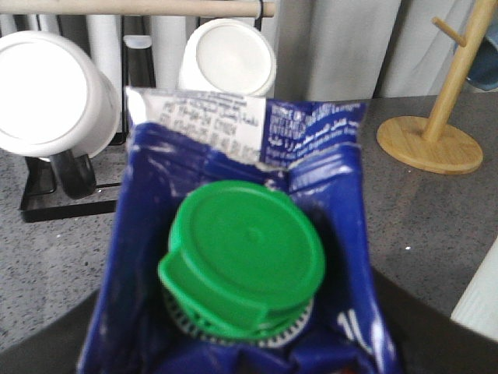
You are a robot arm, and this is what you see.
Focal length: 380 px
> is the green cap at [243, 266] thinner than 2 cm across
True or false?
false
